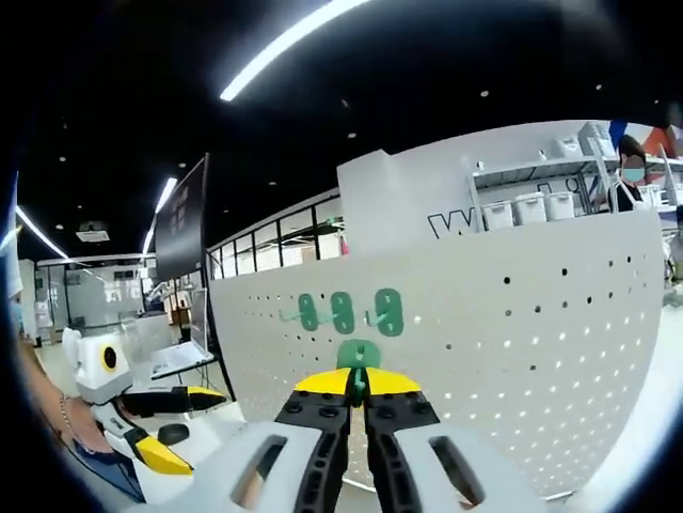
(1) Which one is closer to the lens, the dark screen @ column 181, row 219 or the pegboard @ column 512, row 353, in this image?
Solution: pegboard
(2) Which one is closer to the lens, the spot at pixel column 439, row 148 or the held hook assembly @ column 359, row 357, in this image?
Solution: held hook assembly @ column 359, row 357
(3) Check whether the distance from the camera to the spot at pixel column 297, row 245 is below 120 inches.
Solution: no
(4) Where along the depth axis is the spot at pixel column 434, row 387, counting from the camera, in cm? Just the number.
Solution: 17.7
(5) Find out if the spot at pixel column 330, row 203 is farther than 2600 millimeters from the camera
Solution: yes
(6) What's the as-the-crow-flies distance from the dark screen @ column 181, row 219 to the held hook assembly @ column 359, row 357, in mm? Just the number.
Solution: 796
